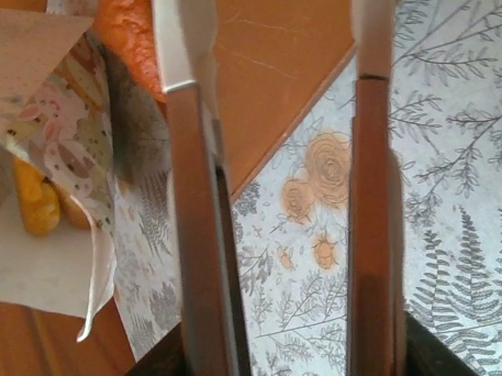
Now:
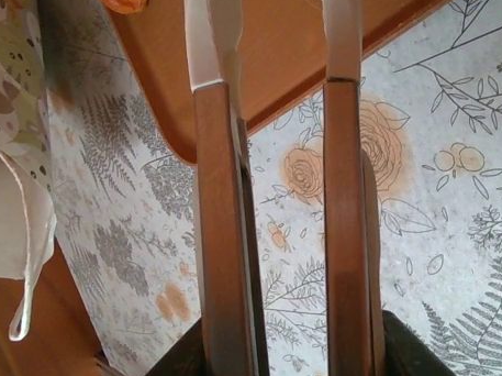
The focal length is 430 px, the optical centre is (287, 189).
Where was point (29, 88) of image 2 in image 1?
[101, 163]
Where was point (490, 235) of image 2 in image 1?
[418, 215]
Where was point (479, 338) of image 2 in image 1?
[431, 306]
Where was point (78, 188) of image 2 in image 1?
[137, 259]
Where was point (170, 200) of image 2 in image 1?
hidden
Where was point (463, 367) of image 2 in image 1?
hidden
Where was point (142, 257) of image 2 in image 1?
hidden
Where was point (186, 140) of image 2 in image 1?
hidden
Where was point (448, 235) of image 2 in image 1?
hidden
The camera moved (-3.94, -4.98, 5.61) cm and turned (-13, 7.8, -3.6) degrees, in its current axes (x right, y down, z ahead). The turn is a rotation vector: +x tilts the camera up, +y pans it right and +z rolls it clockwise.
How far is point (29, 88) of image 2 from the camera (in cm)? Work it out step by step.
In image 1: (101, 163)
Lens distortion: small
Corrected for the turn = (101, 163) rotated by (13, -7.8, 3.6) degrees = (21, 41)
Disparity in y = 41 - 88 = -47 px
Pixels from centre = 41 - 189 = -148 px
Depth = (focal length × move down - pixels from centre × move ahead) / disparity = (430 × (-4.98) - (-148) × 5.61) / (-47) = (-2141.4 - (-830.28)) / (-47) = -1311.12 / (-47) = 27.9 cm
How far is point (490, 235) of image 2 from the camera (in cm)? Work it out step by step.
In image 1: (418, 215)
Lens distortion: small
Corrected for the turn = (418, 215) rotated by (13, -7.8, 3.6) degrees = (358, 124)
Disparity in x = 358 - 490 = -132 px
Pixels from centre = 358 - 287 = 71 px
Depth = (focal length × move right - pixels from centre × move ahead) / disparity = (430 × (-3.94) - 71 × 5.61) / (-132) = (-1694.2 - 398.31) / (-132) = -2092.51 / (-132) = 15.9 cm
